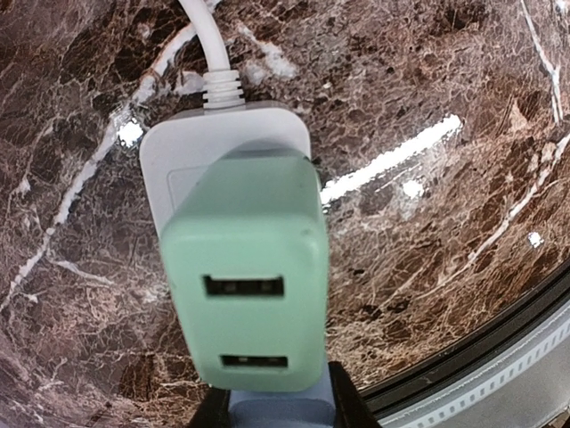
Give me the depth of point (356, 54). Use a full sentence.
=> The z-distance from the camera to point (356, 54) is 9.9 centimetres.
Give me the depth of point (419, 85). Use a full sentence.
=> The z-distance from the camera to point (419, 85) is 10.5 centimetres.
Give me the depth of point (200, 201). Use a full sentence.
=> The z-distance from the camera to point (200, 201) is 4.8 centimetres.
